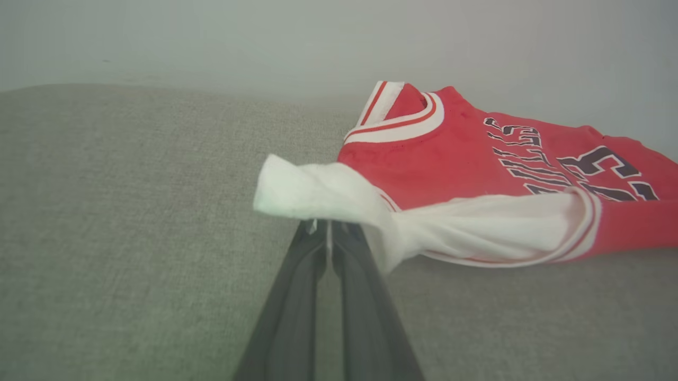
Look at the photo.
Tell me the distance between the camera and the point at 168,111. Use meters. roughly 0.213 m
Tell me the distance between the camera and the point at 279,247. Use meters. roughly 0.146 m
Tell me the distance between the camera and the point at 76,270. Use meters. roughly 0.122 m
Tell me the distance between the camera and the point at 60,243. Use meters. roughly 0.129 m
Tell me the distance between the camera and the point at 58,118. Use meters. roughly 0.193 m
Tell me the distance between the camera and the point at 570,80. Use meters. roughly 0.390 m
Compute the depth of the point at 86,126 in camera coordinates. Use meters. roughly 0.190 m
